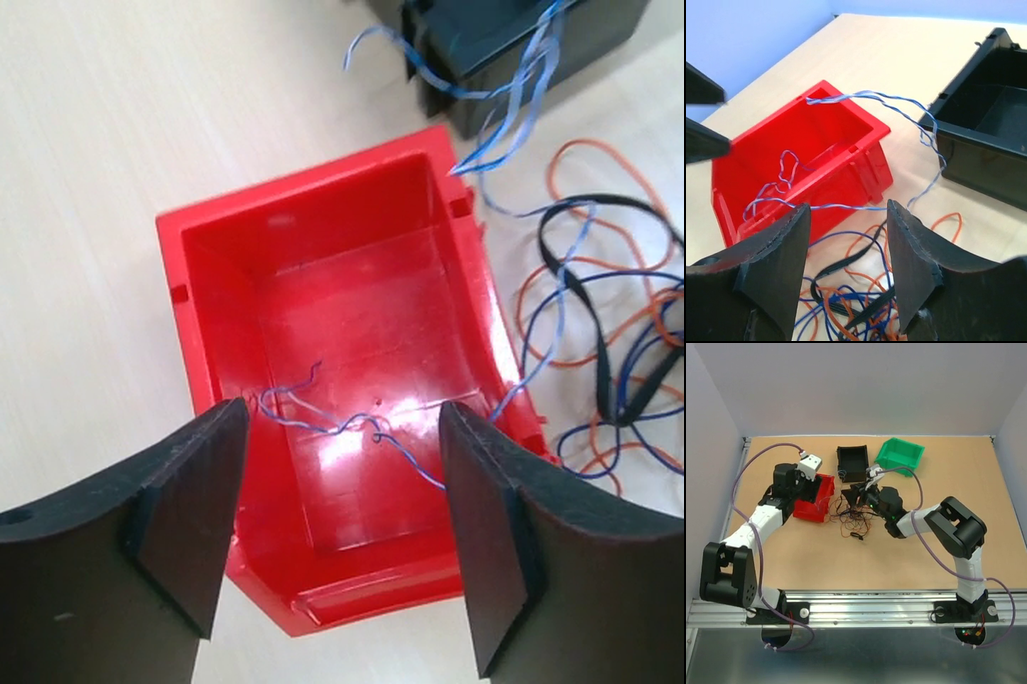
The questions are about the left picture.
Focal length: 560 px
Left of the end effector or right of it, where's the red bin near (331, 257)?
Left, I think.

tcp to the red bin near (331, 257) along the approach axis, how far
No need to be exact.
Looks like 14 centimetres.

